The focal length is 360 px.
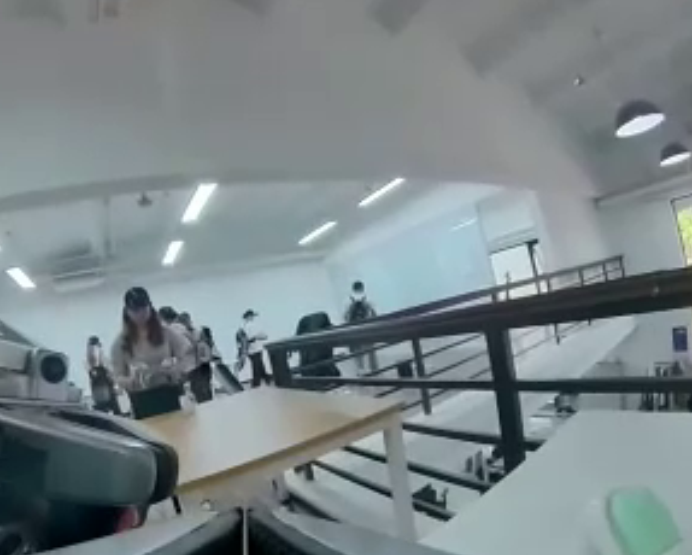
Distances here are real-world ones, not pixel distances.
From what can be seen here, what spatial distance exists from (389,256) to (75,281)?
5.51 meters

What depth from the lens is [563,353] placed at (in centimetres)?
452.3

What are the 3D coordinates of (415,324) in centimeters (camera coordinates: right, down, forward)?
(25.7, 16.7, 134.2)

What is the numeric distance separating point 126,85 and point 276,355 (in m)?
2.10

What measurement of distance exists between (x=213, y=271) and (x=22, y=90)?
4.78 metres

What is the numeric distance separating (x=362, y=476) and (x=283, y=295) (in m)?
4.84

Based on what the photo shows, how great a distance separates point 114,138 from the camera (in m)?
1.95

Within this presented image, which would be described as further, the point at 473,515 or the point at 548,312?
the point at 548,312

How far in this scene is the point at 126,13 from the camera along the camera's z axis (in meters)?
2.10

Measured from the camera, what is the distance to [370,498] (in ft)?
6.01

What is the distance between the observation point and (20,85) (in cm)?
161.7

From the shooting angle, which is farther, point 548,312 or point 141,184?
point 141,184

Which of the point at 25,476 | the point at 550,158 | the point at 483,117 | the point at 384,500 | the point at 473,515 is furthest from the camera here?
the point at 550,158

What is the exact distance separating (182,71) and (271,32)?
38.14 inches

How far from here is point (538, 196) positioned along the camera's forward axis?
5.57 metres

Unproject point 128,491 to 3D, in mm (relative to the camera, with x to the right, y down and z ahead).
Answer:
(-93, 94, 123)

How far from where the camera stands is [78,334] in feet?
17.08

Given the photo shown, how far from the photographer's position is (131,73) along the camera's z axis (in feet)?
6.84

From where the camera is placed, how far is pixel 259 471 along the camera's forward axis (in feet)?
2.87

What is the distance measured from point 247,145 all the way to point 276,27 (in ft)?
4.21

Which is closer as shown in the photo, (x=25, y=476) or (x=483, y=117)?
(x=25, y=476)

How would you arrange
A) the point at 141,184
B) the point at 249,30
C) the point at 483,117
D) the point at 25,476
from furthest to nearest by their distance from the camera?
the point at 483,117, the point at 249,30, the point at 141,184, the point at 25,476

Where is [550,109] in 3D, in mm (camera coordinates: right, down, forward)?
(3539, -2856, 5949)
